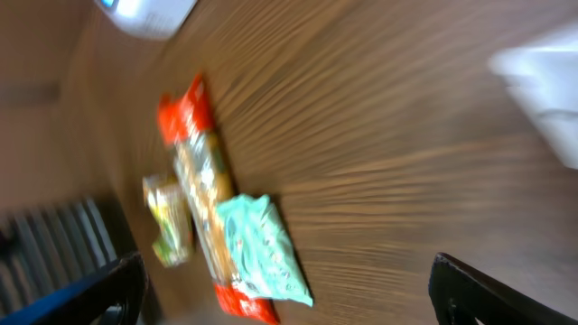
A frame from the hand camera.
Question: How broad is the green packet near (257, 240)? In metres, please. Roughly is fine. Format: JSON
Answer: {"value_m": 0.07}

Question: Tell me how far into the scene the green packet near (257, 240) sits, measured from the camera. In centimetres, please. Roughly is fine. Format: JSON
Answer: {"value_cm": 31}

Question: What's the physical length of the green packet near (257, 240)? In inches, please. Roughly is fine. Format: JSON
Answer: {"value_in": 5}

